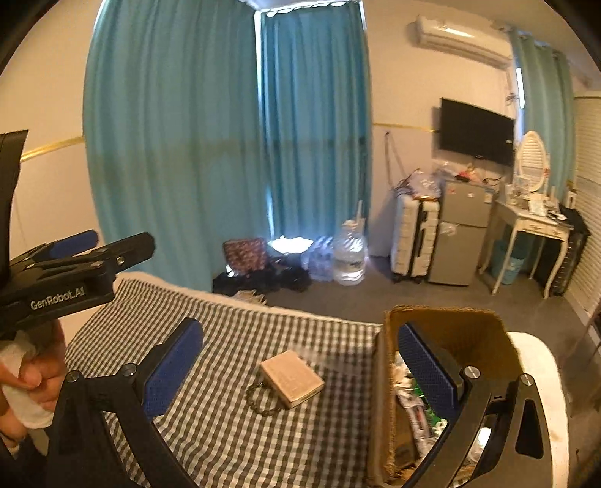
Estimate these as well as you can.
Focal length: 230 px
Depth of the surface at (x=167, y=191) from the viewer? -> 1.06 meters.
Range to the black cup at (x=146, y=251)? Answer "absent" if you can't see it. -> absent
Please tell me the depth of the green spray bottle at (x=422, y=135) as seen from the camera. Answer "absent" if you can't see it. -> absent
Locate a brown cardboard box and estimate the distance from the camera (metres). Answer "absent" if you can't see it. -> (x=450, y=328), 0.35 meters
